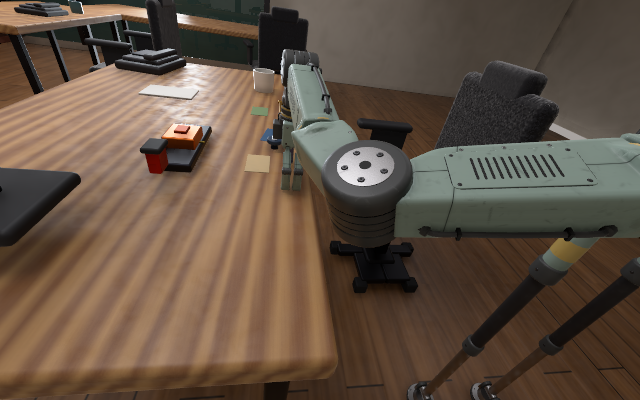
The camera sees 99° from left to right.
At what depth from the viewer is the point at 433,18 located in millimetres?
4448

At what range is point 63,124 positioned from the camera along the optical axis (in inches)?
28.91

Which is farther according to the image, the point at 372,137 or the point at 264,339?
the point at 372,137

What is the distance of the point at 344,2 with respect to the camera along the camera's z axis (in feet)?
13.746

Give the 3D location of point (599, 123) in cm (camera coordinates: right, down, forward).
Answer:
(415.5, -113.7, 408.5)

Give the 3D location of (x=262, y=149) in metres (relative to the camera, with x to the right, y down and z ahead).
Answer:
(-0.164, -0.144, 0.783)

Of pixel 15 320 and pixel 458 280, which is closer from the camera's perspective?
pixel 15 320

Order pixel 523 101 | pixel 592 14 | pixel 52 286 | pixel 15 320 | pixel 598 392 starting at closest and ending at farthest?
pixel 15 320, pixel 52 286, pixel 523 101, pixel 598 392, pixel 592 14

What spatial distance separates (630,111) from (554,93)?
4.029 feet

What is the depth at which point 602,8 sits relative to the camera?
4.121 m

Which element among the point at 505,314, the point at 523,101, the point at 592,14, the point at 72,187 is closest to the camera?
the point at 72,187

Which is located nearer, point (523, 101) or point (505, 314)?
point (505, 314)

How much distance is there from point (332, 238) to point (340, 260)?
16.9 cm

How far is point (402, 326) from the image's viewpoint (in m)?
1.216

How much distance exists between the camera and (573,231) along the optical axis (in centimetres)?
25.7

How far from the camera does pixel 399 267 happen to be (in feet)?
4.609

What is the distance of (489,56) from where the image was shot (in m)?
4.896

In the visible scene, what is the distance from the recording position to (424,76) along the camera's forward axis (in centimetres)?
497.6

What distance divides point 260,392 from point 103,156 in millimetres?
869

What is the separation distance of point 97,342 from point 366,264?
1186 millimetres

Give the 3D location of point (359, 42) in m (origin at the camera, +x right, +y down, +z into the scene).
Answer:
(0.652, -2.598, 4.534)

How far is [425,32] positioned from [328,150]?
5.317 metres

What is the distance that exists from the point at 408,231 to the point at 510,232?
9.6 centimetres
